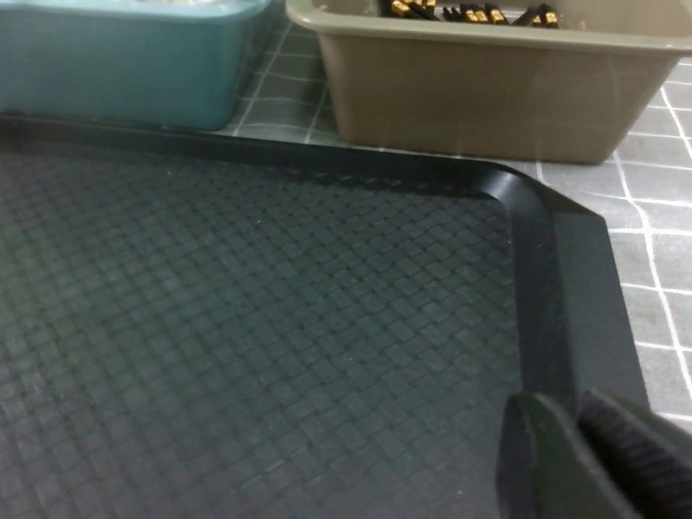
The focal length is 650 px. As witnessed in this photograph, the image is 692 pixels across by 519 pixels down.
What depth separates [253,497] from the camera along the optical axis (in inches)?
9.29

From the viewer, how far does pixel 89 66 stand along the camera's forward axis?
0.385 m

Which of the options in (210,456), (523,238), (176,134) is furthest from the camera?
(176,134)

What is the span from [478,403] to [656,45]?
0.195 metres

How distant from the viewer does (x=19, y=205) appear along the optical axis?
363 millimetres

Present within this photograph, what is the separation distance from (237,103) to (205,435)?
0.824ft

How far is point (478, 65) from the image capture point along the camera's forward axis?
13.47 inches

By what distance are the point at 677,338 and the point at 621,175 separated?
133 mm

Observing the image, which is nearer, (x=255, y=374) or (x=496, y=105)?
(x=255, y=374)

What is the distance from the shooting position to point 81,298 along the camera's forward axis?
0.310 metres

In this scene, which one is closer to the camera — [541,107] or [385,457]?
[385,457]

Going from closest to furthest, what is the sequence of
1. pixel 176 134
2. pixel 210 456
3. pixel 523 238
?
pixel 210 456 → pixel 523 238 → pixel 176 134

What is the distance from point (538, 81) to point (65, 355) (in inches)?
10.55

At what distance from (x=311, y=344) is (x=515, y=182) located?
158 mm

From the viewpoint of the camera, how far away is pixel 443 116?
0.379 metres

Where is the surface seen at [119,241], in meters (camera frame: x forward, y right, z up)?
(0.342, -0.119, 0.010)

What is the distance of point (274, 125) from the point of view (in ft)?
1.428

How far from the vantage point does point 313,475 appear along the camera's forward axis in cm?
24.3

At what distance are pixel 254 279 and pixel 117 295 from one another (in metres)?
0.066

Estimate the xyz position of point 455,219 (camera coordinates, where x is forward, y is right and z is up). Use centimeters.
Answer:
(36.4, 6.0, 2.2)

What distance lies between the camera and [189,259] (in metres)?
0.333

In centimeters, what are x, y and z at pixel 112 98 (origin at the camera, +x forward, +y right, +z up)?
(40.6, -14.5, 10.0)

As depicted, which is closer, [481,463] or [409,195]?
[481,463]
